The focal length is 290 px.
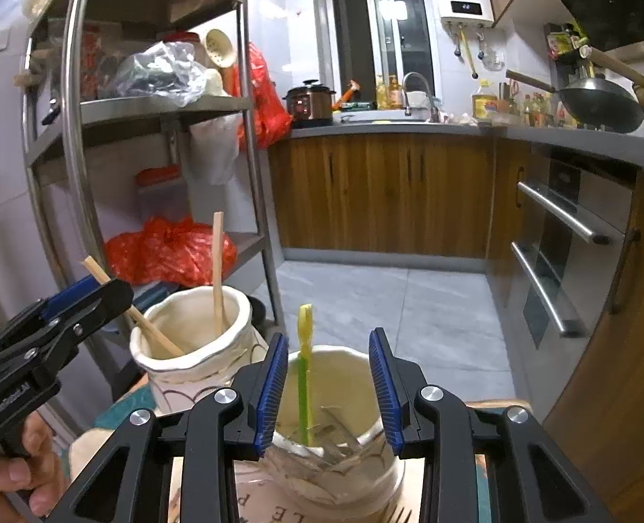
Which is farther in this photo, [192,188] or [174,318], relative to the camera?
[192,188]

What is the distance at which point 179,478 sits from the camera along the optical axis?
189 millimetres

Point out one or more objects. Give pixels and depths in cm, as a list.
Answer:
- yellow-green utensil (304, 382): 16.9 cm

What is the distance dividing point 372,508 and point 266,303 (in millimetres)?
1280

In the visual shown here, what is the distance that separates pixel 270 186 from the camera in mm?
1626

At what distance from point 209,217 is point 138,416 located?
47.22 inches

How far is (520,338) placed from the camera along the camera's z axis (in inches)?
30.94

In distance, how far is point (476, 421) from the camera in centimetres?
6.5

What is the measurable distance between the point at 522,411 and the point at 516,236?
3.548 ft

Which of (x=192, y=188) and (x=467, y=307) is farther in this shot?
(x=467, y=307)

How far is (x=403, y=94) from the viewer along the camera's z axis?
64.51 inches

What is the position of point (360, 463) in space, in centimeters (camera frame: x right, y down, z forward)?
(1.9, 10.5, 12.5)

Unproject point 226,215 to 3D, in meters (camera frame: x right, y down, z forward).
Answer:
(-0.432, -0.208, 1.271)

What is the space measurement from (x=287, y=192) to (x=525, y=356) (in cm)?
141.3

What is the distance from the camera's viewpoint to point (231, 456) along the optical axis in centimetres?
6.5

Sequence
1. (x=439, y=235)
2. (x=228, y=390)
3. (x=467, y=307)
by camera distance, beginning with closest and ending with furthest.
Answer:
(x=228, y=390) < (x=467, y=307) < (x=439, y=235)

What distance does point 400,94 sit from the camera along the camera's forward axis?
1707 mm

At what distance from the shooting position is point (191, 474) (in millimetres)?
48
